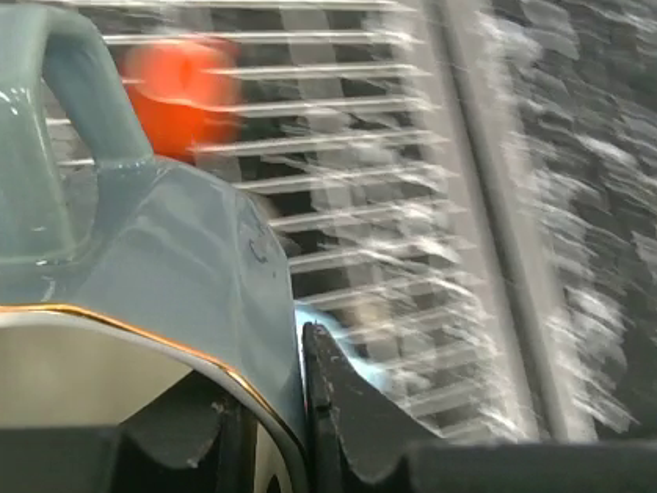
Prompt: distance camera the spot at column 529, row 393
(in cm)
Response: 49.8 cm

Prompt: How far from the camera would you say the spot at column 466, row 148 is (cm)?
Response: 52.0 cm

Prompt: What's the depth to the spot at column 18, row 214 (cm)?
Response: 8.9 cm

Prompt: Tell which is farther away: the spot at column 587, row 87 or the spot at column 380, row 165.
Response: the spot at column 587, row 87

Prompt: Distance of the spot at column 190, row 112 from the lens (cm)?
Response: 32.9 cm

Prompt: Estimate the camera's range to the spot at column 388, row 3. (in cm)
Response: 51.7 cm

